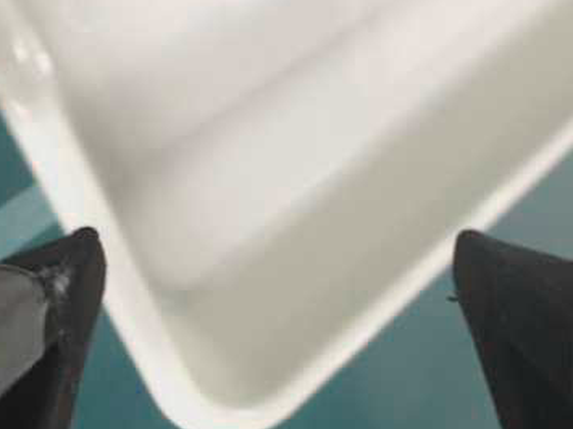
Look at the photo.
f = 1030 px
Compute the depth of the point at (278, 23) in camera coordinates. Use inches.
11.1 in
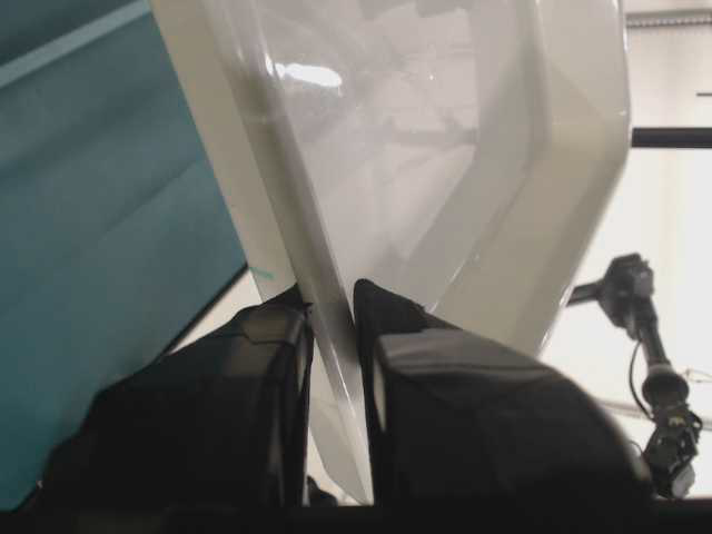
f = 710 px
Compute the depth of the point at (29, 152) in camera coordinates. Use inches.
20.7 in
